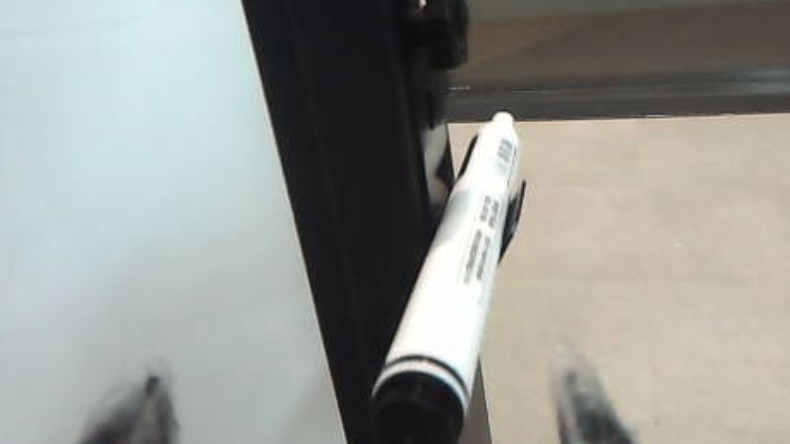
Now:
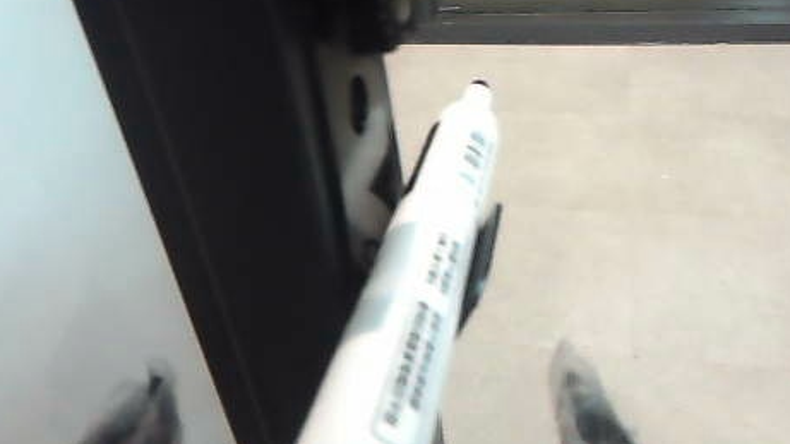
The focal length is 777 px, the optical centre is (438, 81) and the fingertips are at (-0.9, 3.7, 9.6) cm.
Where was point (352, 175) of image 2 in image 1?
[428, 158]
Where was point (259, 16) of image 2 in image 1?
[379, 46]
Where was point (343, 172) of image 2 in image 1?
[424, 152]
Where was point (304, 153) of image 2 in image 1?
[403, 135]
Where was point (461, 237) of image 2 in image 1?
[499, 200]
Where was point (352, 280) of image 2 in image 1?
[430, 224]
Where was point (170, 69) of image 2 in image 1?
[322, 82]
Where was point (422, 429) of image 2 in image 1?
[483, 293]
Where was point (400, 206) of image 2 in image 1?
[457, 183]
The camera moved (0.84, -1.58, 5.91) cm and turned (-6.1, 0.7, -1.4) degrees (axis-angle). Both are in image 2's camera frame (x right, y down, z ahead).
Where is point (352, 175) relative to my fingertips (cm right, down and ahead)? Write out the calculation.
Same point in image 1: (428, 158)
Lens distortion: small
With the camera's turn undone = (428, 158) rotated by (6.1, -0.7, 1.4) degrees = (418, 75)
Parallax in y = 75 - 175 = -100 px
Pixels from centre = 75 - 81 = -6 px
Depth = (focal length * move down - pixels from centre * move ahead) / parallax = (777 * (-1.58) - (-6) * 5.91) / (-100) = (-1227.66 - (-35.46)) / (-100) = -1192.2 / (-100) = 11.9 cm
Right of the camera = (x - centre x) * depth / focal length = (352 - 438) * 11.9 / 777 = -1.3 cm
Down from the camera = (y - centre y) * depth / focal length = (175 - 81) * 11.9 / 777 = 1.4 cm
Offset = (right, down, depth) - fingertips = (-1.3, 1.4, 11.9) - (-0.9, 3.7, 9.6) = (-0.4, -2.3, 2.3) cm
Between the fingers? no
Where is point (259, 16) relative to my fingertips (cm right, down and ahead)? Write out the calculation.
Same point in image 1: (379, 46)
Lens distortion: small
With the camera's turn undone = (379, 46) rotated by (6.1, -0.7, 1.4) degrees = (371, -39)
Parallax in x = 371 - 259 = 112 px
Pixels from centre = 371 - 438 = -67 px
Depth = (focal length * move right - pixels from centre * move ahead) / parallax = (777 * 0.84 - (-67) * 5.91) / 112 = (652.68 - (-395.97)) / 112 = 1048.65 / 112 = 9.4 cm
Right of the camera = (x - centre x) * depth / focal length = (259 - 438) * 9.4 / 777 = -2.2 cm
Down from the camera = (y - centre y) * depth / focal length = (16 - 81) * 9.4 / 777 = -0.8 cm
Offset = (right, down, depth) - fingertips = (-2.2, -0.8, 9.4) - (-0.9, 3.7, 9.6) = (-1.3, -4.5, -0.2) cm
Between the fingers? no
